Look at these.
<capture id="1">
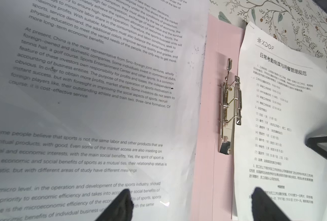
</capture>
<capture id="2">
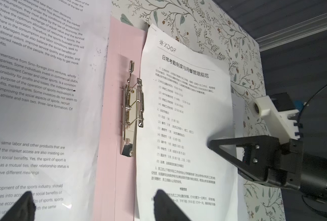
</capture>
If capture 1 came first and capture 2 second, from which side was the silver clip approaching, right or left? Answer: right
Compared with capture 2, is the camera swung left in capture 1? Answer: yes
